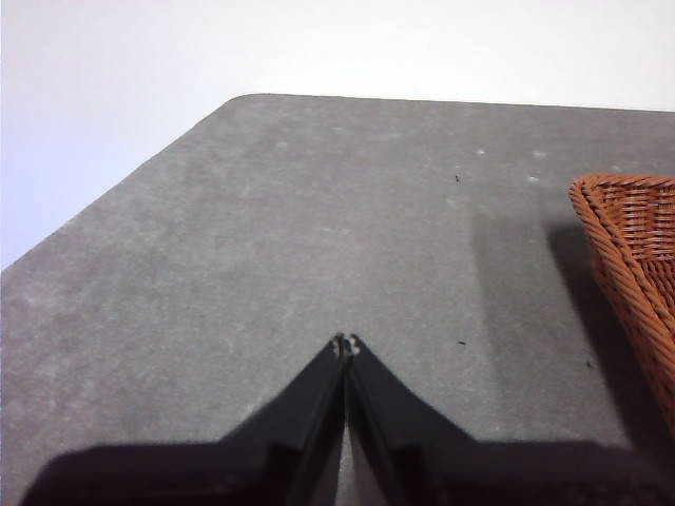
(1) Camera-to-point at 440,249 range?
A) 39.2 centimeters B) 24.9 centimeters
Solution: A)
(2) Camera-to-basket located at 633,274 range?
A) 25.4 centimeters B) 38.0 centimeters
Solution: A)
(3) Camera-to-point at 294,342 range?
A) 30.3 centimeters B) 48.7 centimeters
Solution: A)
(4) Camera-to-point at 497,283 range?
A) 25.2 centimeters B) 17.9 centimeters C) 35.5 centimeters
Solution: C)
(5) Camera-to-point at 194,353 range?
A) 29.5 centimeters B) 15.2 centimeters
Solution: A)
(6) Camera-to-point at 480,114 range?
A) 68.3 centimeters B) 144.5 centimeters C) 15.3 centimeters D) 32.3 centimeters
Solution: A)
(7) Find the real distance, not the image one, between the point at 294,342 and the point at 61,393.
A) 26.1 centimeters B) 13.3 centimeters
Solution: B)
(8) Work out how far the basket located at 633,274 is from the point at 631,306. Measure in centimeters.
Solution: 2.2 centimeters.
